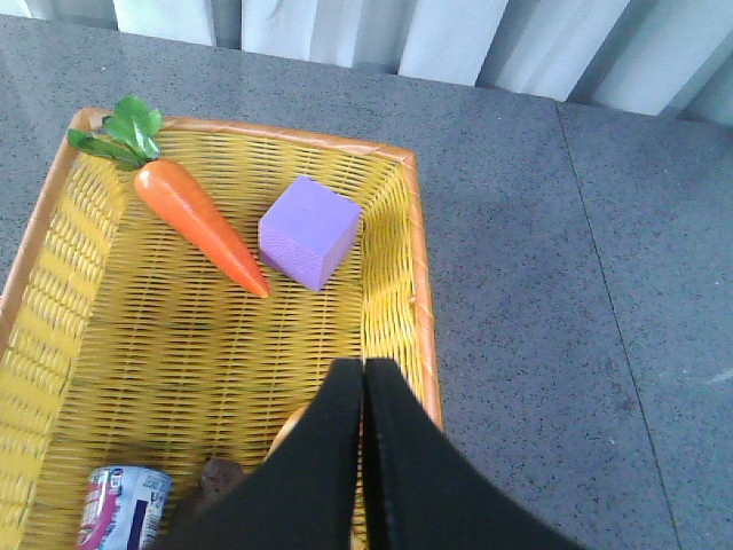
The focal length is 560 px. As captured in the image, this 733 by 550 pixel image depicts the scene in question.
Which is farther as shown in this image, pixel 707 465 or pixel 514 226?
pixel 514 226

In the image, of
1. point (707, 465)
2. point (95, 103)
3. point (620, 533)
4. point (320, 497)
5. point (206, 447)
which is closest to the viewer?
point (320, 497)

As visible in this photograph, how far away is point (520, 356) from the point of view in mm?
498

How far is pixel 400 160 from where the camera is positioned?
50.8cm

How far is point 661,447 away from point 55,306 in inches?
19.18

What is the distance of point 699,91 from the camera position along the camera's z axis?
2.361ft

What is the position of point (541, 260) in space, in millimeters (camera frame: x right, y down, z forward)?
(176, -1, 559)

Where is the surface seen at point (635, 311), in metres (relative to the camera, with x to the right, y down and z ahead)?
(0.263, 0.048, 0.550)

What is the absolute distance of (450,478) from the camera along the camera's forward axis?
7.0 centimetres

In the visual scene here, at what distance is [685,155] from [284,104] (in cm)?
48.5

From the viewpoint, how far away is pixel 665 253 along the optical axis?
59.8cm

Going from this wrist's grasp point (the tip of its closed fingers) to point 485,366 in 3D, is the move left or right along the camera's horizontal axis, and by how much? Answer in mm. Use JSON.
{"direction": "right", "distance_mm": 102}

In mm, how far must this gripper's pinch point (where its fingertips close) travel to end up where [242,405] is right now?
321

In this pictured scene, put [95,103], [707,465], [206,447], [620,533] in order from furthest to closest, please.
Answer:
1. [95,103]
2. [707,465]
3. [620,533]
4. [206,447]

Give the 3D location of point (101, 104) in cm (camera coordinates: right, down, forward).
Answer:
(-25.1, -15.1, 54.7)

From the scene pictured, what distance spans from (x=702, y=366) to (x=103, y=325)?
0.524 metres

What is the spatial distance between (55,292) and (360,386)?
36.7 centimetres

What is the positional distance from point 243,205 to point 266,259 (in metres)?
0.061

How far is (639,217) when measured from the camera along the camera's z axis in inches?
24.36

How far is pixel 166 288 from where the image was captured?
0.453 m

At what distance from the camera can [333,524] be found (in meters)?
0.060

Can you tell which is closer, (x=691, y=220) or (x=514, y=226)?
(x=514, y=226)

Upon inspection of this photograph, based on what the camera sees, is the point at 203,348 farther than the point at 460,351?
No

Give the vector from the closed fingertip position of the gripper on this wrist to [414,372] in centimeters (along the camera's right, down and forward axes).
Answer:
(3.4, 4.8, 28.9)

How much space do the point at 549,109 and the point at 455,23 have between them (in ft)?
0.543

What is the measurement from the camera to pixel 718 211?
64.9 cm

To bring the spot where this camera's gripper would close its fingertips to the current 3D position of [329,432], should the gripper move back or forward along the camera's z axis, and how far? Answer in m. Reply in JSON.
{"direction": "back", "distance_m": 0.034}
